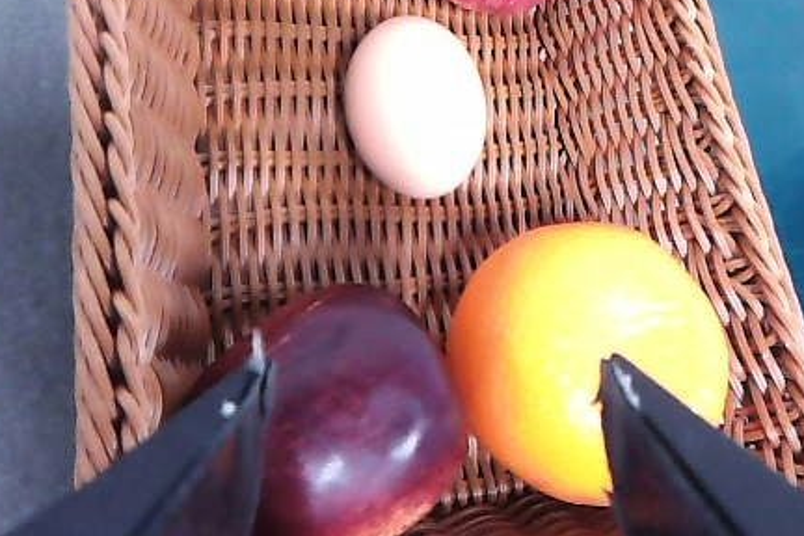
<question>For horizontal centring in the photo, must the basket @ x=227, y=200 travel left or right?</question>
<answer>right</answer>
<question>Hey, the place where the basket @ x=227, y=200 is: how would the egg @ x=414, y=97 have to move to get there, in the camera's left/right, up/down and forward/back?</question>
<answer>left by 5.7 centimeters; down by 3.1 centimeters; forward by 0.2 centimeters</answer>
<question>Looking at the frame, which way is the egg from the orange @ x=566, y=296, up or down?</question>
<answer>up</answer>
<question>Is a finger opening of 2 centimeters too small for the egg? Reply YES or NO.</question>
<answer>YES</answer>
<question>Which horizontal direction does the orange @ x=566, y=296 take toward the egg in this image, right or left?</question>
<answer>left</answer>
